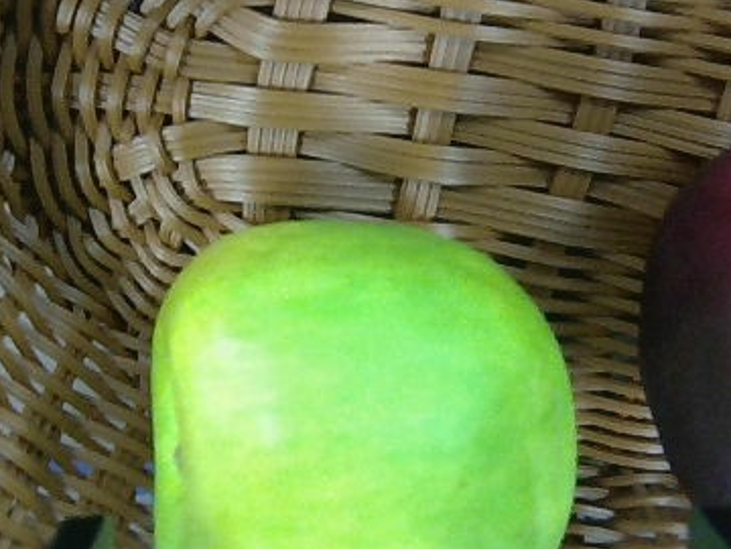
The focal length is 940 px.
**Could you figure out which of the spot at column 112, row 399 and the spot at column 687, row 381 is farther away?
1: the spot at column 687, row 381
2: the spot at column 112, row 399**
2

**Which one is more distant from the lens: the spot at column 461, row 41 or the spot at column 618, row 391?
1: the spot at column 461, row 41
2: the spot at column 618, row 391**
2

**Where along the depth axis is the spot at column 727, row 68, counting from the camera?
1: 43 cm
2: 5 cm
3: 10 cm
4: 21 cm**
4

